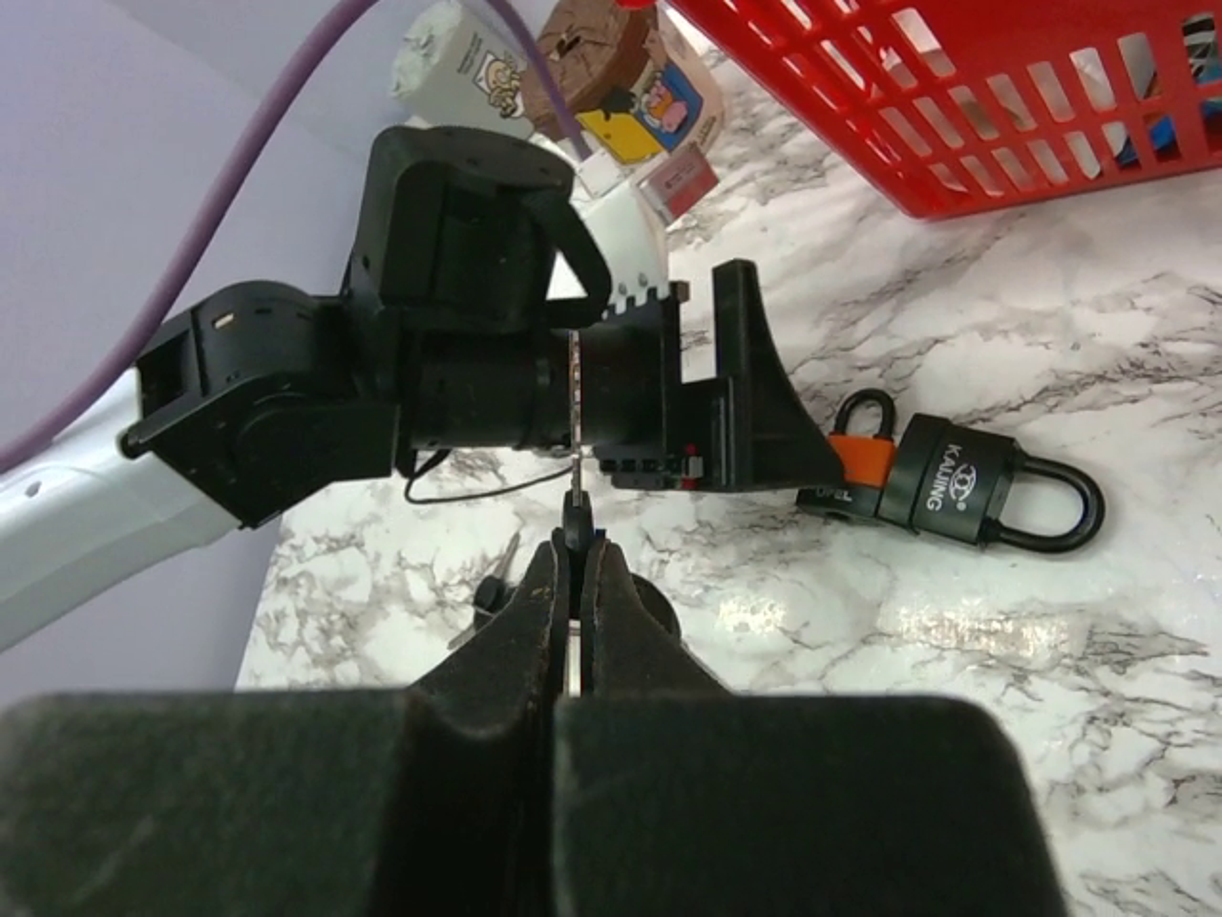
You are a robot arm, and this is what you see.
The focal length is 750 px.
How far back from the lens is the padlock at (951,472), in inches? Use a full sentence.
Seen from the camera, the padlock at (951,472) lies at a depth of 13.4 inches.

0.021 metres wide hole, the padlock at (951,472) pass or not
No.

